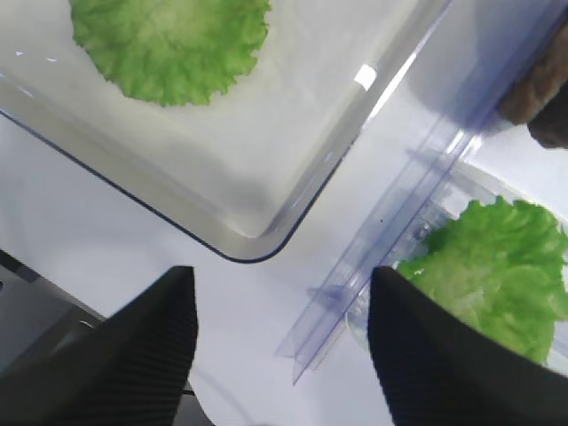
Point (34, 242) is 0 centimetres above the tabletop.
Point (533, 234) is 7 centimetres above the tabletop.
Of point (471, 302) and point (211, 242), point (211, 242) is lower.
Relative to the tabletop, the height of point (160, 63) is 2 centimetres.
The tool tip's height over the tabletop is 15 centimetres.
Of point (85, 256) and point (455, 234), point (455, 234) is higher.
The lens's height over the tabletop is 27 centimetres.
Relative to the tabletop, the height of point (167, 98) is 2 centimetres.
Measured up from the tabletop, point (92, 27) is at 2 centimetres.
